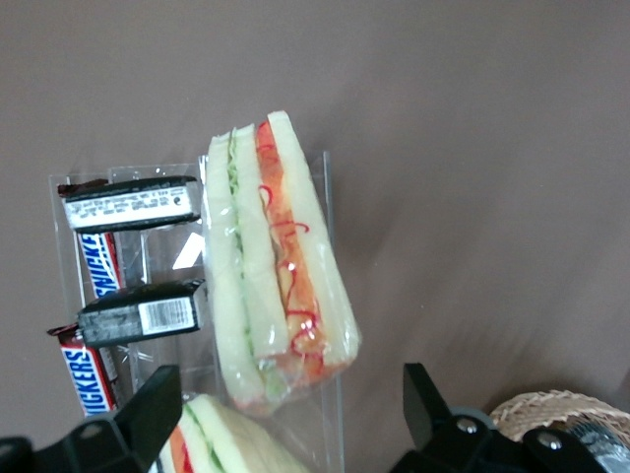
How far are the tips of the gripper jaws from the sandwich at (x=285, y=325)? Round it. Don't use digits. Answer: Two centimetres.
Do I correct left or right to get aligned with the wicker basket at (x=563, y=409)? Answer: Right.
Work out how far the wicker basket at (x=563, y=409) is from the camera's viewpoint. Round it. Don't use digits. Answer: Thirty-five centimetres.
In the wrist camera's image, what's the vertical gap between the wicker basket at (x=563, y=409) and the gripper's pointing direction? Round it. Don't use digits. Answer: Thirteen centimetres down.
